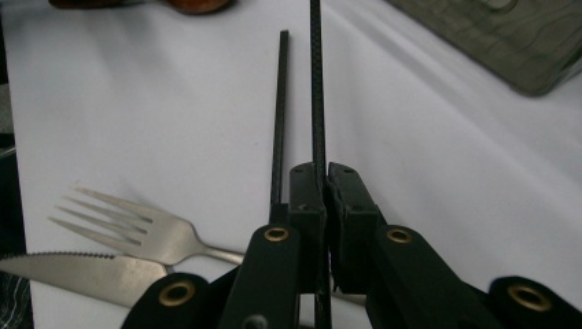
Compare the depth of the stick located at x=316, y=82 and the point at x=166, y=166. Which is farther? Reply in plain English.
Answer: I'd go with the point at x=166, y=166.
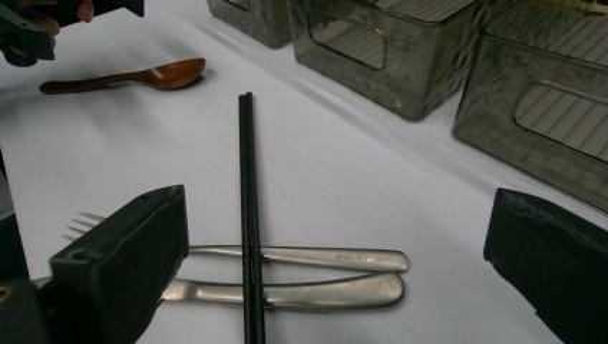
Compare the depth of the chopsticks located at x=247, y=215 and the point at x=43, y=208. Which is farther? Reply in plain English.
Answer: I'd go with the point at x=43, y=208.
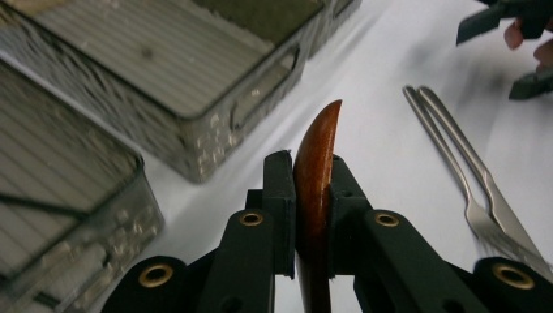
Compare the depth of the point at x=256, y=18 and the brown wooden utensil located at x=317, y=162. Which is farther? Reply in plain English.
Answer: I'd go with the point at x=256, y=18.
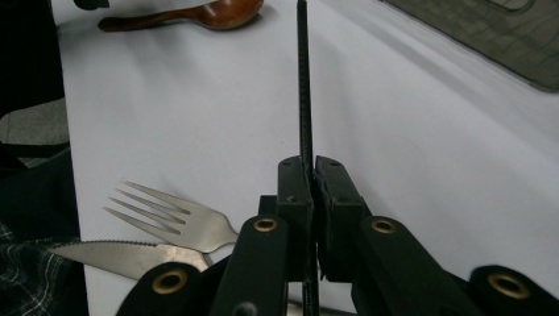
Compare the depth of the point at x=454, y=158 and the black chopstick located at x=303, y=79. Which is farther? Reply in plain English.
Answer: I'd go with the point at x=454, y=158.
